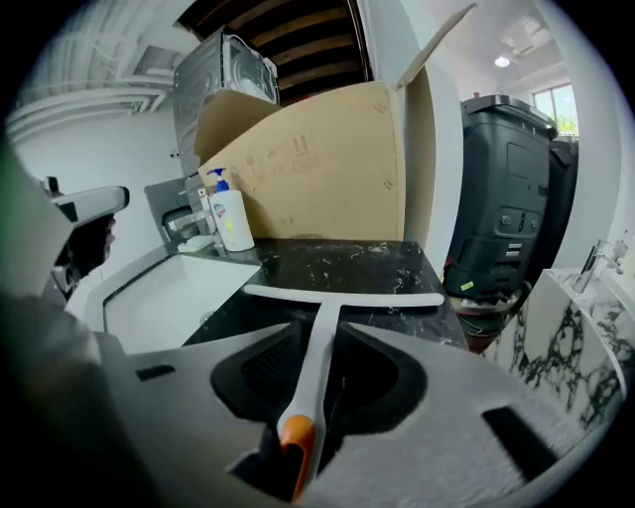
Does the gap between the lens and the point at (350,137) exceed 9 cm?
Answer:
Yes
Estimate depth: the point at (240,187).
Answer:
It's roughly 32.1 cm from the lens.
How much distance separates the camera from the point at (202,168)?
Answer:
33.0 cm or so.
